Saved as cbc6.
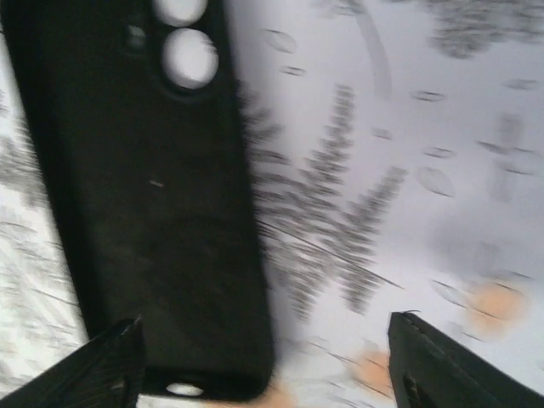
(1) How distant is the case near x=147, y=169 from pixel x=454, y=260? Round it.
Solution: 10cm.
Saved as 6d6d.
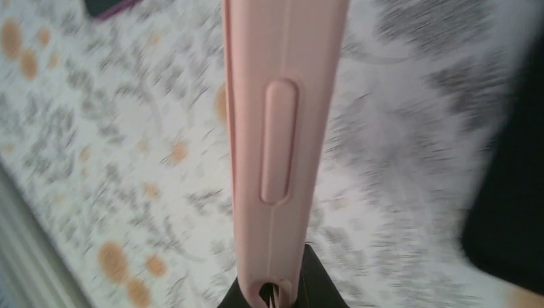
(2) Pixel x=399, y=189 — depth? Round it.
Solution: 17cm.
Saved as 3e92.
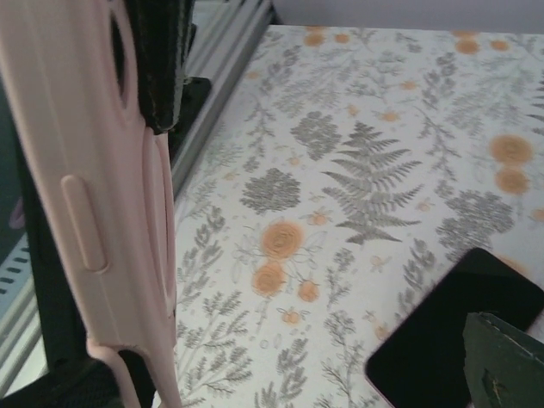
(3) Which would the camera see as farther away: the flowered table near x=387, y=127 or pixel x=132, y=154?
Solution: The flowered table near x=387, y=127.
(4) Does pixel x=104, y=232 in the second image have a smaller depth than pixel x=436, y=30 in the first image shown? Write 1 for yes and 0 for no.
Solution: 0
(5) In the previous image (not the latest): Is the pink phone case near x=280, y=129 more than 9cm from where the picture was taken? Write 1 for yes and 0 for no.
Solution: 0
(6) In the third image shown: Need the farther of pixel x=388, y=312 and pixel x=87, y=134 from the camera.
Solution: Pixel x=388, y=312.
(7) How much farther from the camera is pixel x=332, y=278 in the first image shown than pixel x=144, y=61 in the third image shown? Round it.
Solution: 5cm.
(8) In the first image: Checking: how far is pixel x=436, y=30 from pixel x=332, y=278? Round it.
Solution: 8cm.
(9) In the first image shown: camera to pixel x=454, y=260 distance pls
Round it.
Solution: 11cm.
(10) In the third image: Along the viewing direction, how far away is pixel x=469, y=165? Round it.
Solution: 36cm.
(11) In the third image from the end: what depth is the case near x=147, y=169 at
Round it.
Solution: 12cm.
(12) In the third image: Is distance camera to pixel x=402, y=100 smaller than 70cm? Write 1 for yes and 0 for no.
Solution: 1
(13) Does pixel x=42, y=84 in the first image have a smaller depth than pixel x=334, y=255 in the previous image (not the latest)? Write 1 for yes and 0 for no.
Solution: 1
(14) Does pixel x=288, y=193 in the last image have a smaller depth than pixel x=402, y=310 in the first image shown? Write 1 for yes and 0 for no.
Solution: 0
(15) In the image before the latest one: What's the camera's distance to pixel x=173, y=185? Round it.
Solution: 24cm.
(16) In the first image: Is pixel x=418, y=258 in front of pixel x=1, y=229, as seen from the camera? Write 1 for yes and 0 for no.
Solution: 1
